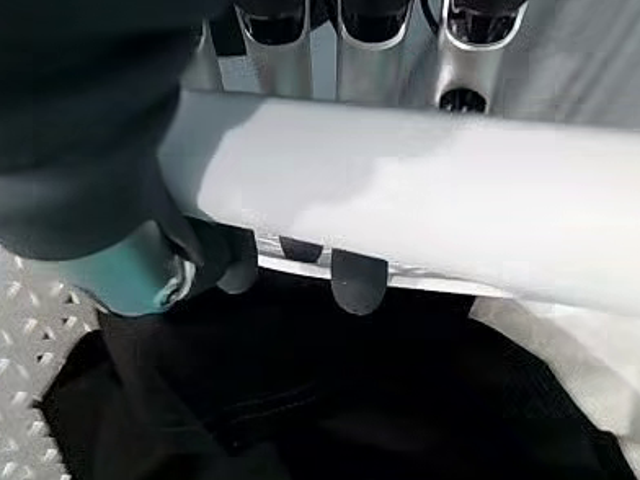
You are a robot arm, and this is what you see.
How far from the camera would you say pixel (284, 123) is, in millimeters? 82 millimeters
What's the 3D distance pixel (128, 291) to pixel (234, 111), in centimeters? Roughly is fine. 3 centimeters
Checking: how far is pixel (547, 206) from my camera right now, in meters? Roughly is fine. 0.07 meters
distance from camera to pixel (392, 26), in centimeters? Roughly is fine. 10 centimeters
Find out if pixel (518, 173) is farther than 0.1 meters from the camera No
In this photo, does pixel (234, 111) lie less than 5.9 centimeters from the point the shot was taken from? No
